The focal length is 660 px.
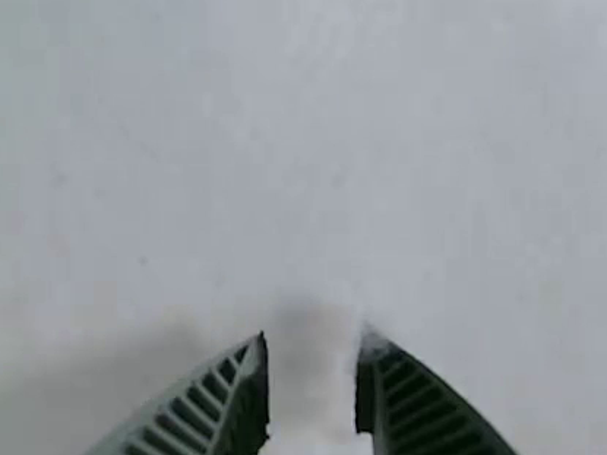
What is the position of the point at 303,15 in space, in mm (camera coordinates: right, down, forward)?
(0, -42, 133)

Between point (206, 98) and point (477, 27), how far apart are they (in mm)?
56

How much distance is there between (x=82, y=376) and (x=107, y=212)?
0.035m

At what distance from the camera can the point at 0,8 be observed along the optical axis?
0.131 meters

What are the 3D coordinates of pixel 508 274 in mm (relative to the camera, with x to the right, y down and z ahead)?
(42, 10, 139)

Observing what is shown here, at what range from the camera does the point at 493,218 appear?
138mm

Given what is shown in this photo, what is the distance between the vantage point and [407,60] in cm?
13.4

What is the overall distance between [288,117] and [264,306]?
0.039 m

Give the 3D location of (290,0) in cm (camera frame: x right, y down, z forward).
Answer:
(-0.3, -4.5, 13.3)

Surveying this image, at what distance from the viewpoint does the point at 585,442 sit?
14.4 cm

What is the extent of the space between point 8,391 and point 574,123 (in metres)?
0.129

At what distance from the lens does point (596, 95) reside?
0.446 ft

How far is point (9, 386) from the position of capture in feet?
0.453

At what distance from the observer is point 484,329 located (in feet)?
0.461

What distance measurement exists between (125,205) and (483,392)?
85 mm

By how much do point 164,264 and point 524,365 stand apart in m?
0.078

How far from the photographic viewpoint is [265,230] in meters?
0.137

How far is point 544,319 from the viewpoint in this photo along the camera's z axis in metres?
0.141
